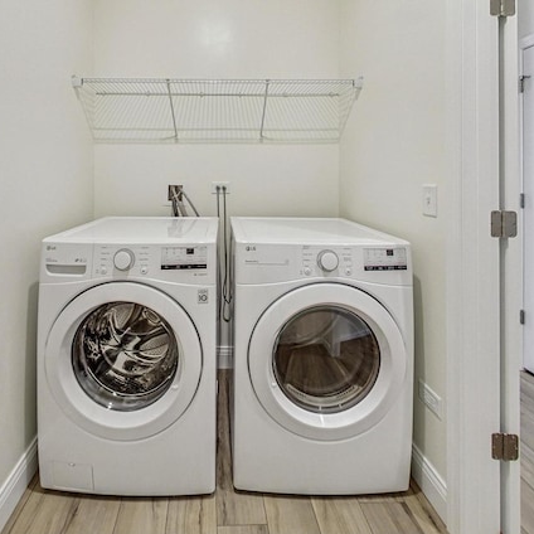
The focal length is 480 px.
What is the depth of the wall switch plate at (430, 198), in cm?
162.3
